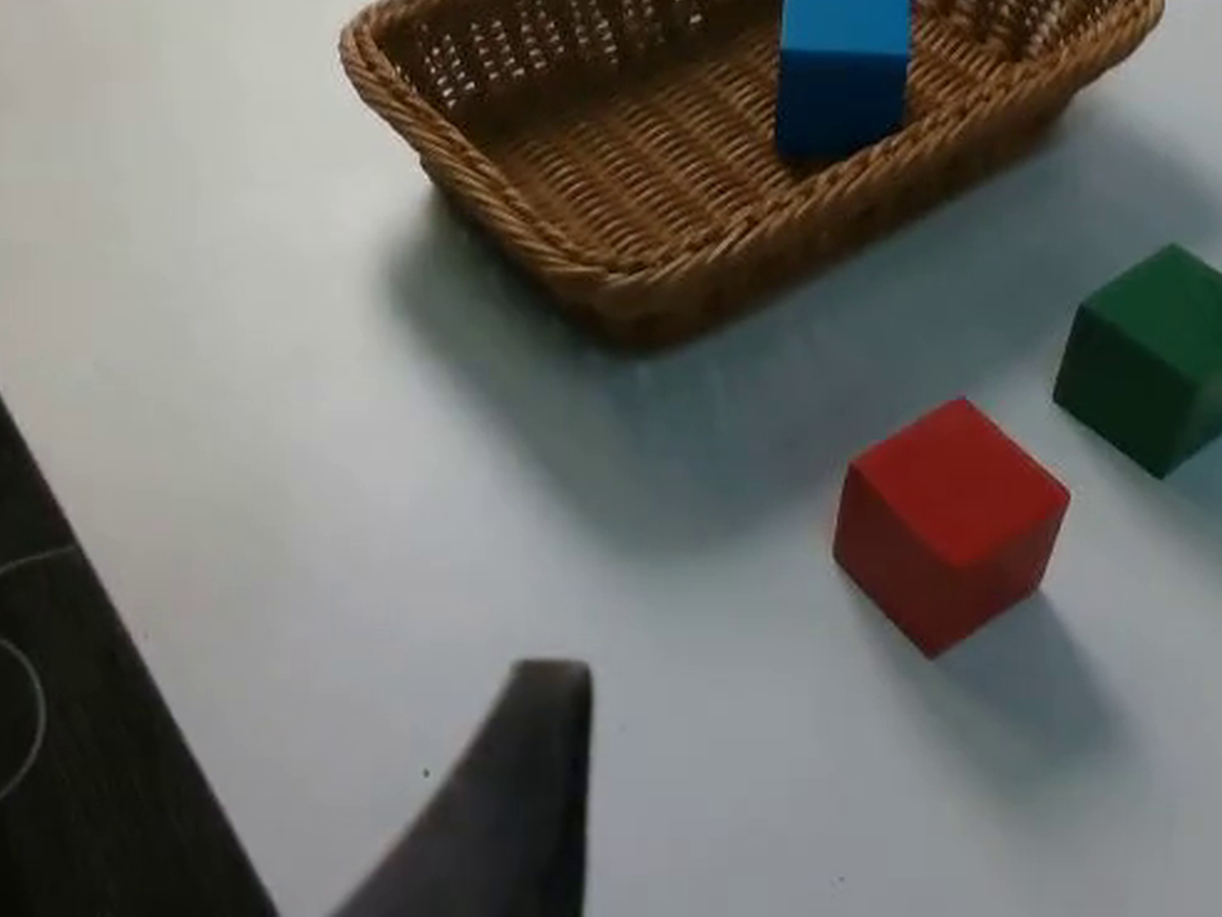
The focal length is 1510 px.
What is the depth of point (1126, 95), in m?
0.68
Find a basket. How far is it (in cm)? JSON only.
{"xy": [597, 287], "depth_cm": 50.4}
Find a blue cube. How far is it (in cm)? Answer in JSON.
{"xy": [843, 58], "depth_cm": 59.1}
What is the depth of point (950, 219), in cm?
62.1
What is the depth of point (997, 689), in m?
0.47
